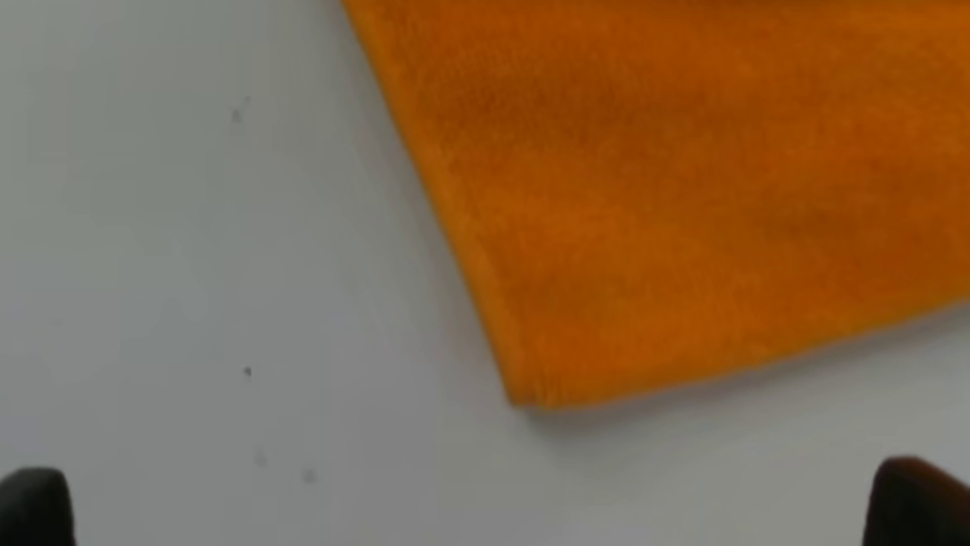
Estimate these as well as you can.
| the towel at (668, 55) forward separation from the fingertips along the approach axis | 9 centimeters |
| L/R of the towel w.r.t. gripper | right |
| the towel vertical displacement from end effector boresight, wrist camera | 3 centimeters up |
